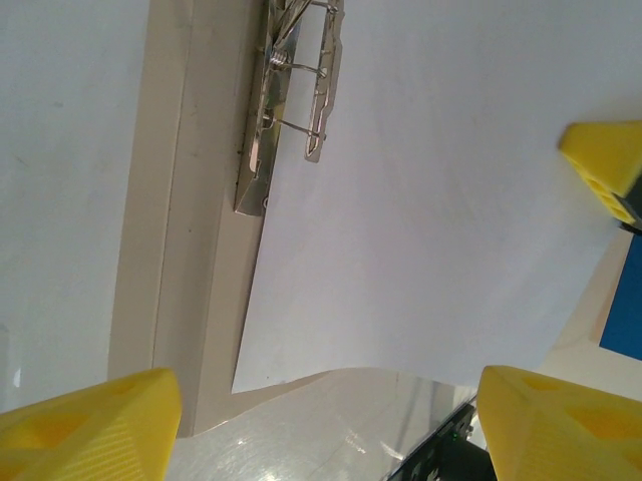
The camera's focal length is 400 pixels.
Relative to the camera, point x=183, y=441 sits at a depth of 7.2 inches.
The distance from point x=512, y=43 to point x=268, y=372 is 8.6 inches.
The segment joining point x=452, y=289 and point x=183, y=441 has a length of 6.8 inches.
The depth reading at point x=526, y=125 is 8.3 inches.
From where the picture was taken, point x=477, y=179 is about 8.9 inches away.
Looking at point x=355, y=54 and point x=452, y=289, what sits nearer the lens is point x=355, y=54.
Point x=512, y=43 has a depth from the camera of 8.1 inches.
